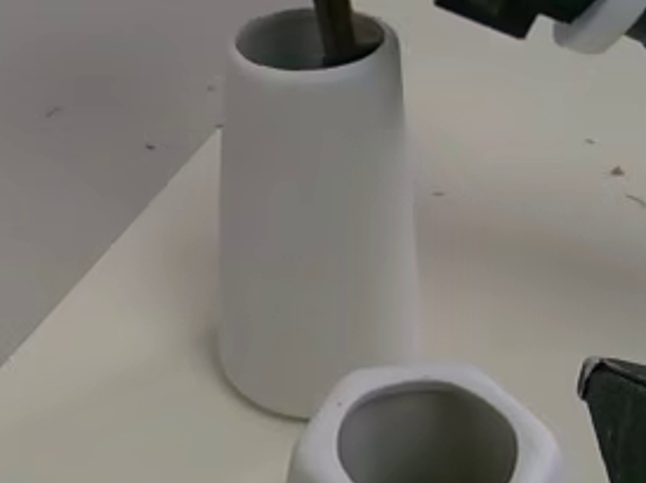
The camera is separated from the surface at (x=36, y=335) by 39.1 cm.
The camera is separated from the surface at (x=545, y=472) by 15.9 cm.
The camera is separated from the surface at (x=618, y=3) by 25.6 cm.
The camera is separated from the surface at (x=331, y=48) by 29.2 cm.
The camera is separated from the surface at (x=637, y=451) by 9.9 cm.
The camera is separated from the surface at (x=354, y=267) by 31.6 cm.
